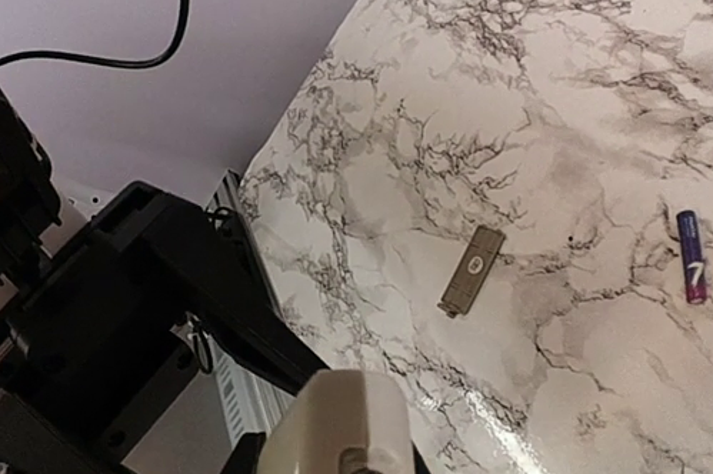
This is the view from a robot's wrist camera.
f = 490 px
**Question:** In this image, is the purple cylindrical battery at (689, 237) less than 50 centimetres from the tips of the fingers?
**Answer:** yes

